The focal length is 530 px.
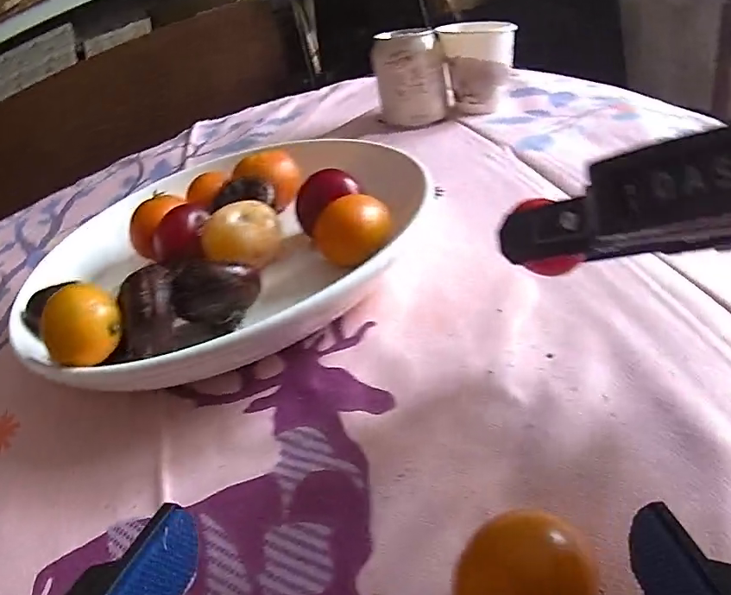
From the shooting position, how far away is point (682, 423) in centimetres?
16.2

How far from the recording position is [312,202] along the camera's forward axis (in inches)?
11.35

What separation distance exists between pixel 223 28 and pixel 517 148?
96.2cm

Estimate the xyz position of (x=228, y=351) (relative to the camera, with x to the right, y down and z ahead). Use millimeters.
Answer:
(-52, 19, 197)

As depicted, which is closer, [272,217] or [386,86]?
[272,217]

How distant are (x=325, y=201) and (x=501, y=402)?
0.149m

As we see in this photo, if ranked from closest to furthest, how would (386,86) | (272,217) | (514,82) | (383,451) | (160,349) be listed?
(383,451)
(160,349)
(272,217)
(386,86)
(514,82)

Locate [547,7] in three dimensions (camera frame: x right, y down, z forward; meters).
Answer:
(0.476, -0.819, 1.253)

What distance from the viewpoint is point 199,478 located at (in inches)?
7.41

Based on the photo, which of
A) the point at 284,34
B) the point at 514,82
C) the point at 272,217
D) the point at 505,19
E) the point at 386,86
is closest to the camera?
the point at 272,217

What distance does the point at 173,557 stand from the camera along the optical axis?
0.319 ft

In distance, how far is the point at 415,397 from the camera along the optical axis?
0.203m

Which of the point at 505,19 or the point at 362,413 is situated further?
the point at 505,19

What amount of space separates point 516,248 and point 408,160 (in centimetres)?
15.5

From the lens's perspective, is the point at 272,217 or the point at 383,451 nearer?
the point at 383,451

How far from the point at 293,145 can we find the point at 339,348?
0.699ft

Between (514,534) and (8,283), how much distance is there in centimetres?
44.4

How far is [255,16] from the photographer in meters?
1.093

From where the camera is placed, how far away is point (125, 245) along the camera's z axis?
1.164ft

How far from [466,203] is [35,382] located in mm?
283

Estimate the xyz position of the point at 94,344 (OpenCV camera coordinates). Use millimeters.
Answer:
(-112, 16, 199)

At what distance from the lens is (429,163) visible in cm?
39.5

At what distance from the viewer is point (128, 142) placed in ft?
3.573
